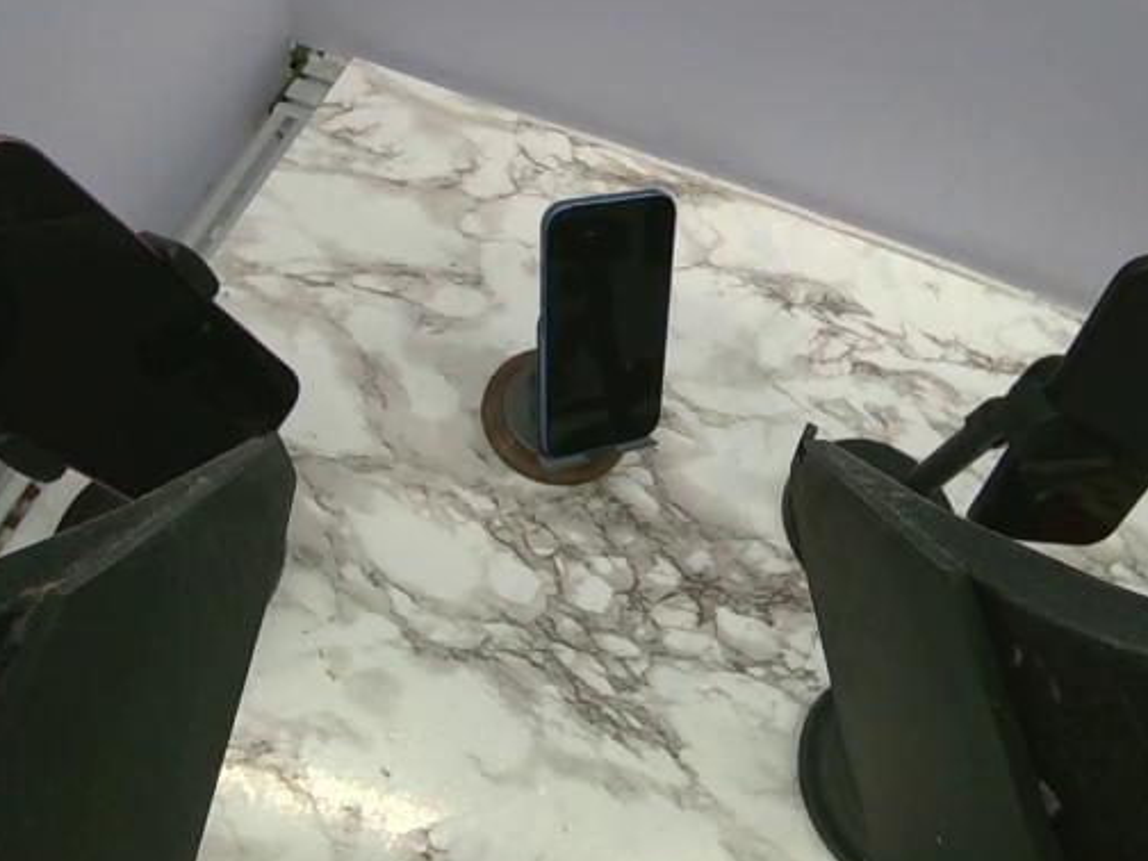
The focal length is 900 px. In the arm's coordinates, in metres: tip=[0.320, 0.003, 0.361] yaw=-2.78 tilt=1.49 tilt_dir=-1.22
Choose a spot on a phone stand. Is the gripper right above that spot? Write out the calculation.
Phone stand: at (509, 406)
Going straight down, the gripper lands at: (404, 797)
Error right in the picture ≈ 0.038 m
Error up in the picture ≈ 0.213 m
Picture right, in the arm's axes = (cos(yaw), sin(yaw)) = (cos(-2.78), sin(-2.78)) = (-0.935, -0.354)
Picture up, in the arm's axes = (-sin(yaw), cos(yaw)) = (0.354, -0.935)
Move = error right × picture right + error up × picture up = 0.038 × (-0.935, -0.354) + 0.213 × (0.354, -0.935) = (0.040, -0.213) m
Goal = tip + move = (0.320, 0.003) + (0.040, -0.213) = (0.360, -0.210) m
Distance to move = √(0.040² + (-0.213)²) = 0.217 m
Lined up (within 0.02 m)? 0.217 ≥ 0.02, so no
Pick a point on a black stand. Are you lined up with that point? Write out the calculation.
Black stand: at (12, 447)
Going straight down, the gripper lands at: (404, 797)
Error right in the picture ≈ -0.138 m
Error up in the picture ≈ 0.060 m
Picture right, in the arm's axes = (cos(yaw), sin(yaw)) = (cos(-2.78), sin(-2.78)) = (-0.935, -0.354)
Picture up, in the arm's axes = (-sin(yaw), cos(yaw)) = (0.354, -0.935)
Move = error right × picture right + error up × picture up = -0.138 × (-0.935, -0.354) + 0.060 × (0.354, -0.935) = (0.150, -0.007) m
Goal = tip + move = (0.320, 0.003) + (0.150, -0.007) = (0.470, -0.004) m
Distance to move = √(0.150² + (-0.007)²) = 0.150 m
Lined up (within 0.02 m)? 0.150 ≥ 0.02, so no
